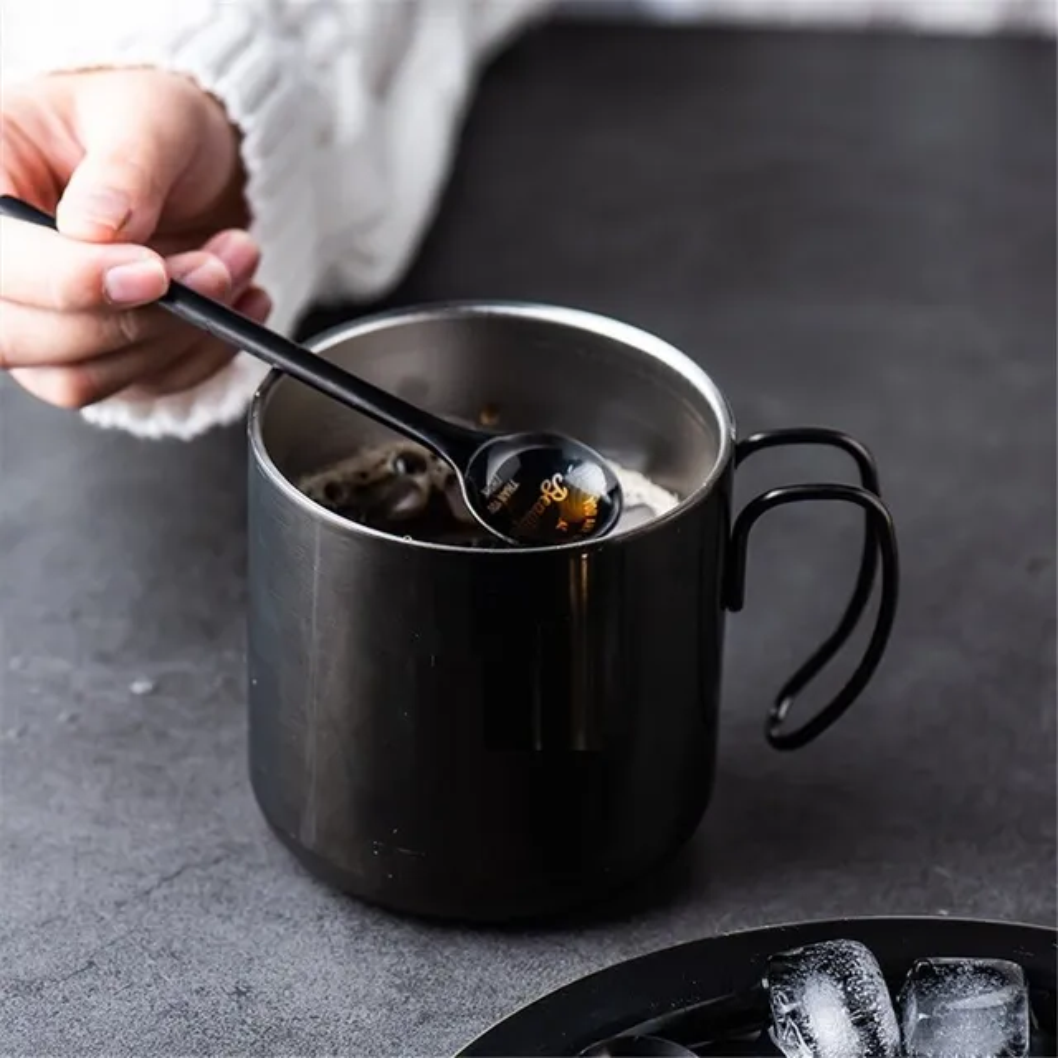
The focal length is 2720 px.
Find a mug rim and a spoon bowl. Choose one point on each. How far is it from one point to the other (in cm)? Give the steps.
Mug rim: pixel (524, 313), depth ≈ 47.9 cm
Spoon bowl: pixel (541, 488), depth ≈ 45.1 cm
Offset in the image plane ≈ 3.1 cm
Depth offset = 47.9 - 45.1 = 2.8 cm
Straight-line distance = √(offset in the image plane² + depth offset²) = √(3.1² + 2.8²) = 4.2 cm
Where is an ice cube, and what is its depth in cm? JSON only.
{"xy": [830, 1002], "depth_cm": 43.2}
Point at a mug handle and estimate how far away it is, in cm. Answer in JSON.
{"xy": [863, 579], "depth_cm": 47.4}
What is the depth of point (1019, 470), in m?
0.599
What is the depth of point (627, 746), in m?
0.445
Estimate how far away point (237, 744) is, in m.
0.506
